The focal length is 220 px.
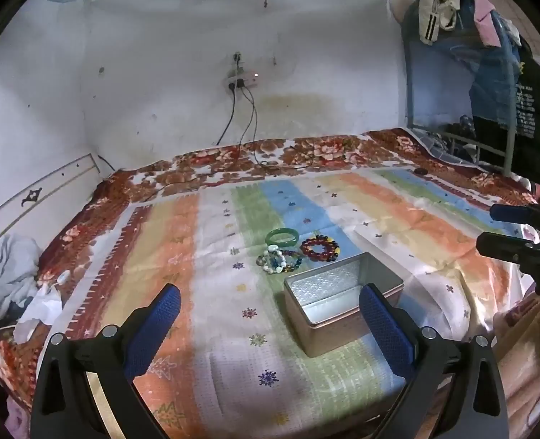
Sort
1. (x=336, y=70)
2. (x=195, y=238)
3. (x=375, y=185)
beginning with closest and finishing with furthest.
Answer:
(x=195, y=238) → (x=375, y=185) → (x=336, y=70)

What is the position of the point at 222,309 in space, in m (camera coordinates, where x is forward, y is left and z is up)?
(0.317, 0.074, -0.139)

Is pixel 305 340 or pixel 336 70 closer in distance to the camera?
pixel 305 340

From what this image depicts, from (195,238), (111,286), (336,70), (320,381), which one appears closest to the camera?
(320,381)

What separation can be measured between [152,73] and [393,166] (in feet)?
4.639

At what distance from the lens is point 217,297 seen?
0.340 meters

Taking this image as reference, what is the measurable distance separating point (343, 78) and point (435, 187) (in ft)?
2.894

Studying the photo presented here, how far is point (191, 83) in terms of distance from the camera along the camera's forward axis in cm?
99.5

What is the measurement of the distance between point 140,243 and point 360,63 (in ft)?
5.037

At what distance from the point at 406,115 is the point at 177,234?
1.680 metres

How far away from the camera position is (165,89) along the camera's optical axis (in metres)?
0.976

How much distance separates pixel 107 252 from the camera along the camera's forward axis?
19.07 inches

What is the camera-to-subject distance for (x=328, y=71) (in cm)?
108.9

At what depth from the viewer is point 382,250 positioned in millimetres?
399

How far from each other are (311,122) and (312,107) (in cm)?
9.9

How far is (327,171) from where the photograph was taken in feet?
3.060

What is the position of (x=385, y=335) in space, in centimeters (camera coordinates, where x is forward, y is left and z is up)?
(7.5, -5.0, -4.9)

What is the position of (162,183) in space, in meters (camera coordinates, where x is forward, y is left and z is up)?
(0.917, 0.494, 0.165)

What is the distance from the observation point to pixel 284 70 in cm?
105.3

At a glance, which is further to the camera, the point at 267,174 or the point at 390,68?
the point at 390,68

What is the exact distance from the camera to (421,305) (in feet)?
0.871

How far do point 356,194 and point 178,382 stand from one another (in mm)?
669
